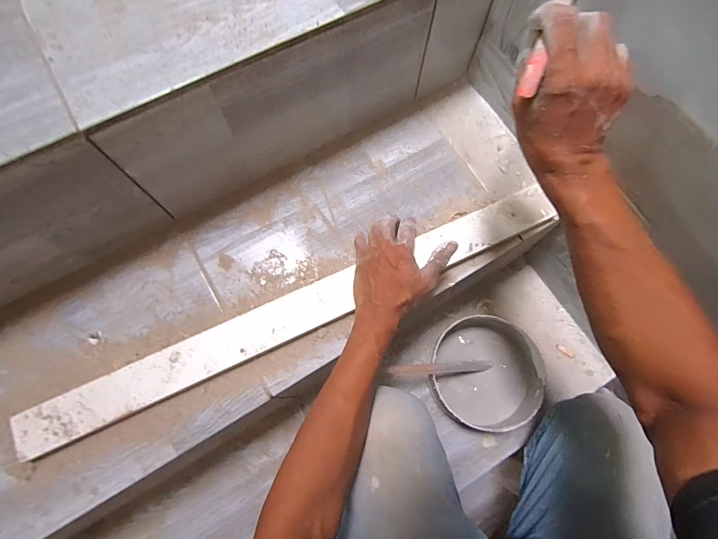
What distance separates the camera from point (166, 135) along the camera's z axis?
1.295ft

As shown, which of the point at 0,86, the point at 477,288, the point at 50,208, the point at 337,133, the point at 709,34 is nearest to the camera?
the point at 709,34

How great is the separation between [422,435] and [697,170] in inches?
15.67

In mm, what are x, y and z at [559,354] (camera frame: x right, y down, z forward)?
(362, 154, 649)

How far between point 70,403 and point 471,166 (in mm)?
607

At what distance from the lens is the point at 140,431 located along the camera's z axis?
43.7cm

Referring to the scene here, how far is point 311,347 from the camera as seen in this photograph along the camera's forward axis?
47.1cm

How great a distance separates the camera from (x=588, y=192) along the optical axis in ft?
1.003

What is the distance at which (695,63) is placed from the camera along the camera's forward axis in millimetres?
326

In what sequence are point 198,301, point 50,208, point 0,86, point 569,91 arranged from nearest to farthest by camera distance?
point 569,91, point 0,86, point 50,208, point 198,301

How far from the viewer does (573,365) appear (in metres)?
0.636

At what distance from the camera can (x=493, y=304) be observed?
673mm

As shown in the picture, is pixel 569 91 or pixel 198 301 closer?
pixel 569 91

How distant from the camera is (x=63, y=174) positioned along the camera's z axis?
363mm

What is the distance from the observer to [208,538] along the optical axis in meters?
0.565

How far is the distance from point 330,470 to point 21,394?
1.332 feet

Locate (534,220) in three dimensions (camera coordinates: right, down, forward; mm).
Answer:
(244, -68, 505)

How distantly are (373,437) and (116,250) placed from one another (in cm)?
40.8

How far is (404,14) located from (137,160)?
0.340m

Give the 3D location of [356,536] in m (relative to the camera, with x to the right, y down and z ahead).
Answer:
(-0.002, 0.295, 0.396)

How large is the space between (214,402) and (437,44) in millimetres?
549

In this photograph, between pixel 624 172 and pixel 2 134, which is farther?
pixel 624 172

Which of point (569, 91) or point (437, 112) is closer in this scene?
point (569, 91)
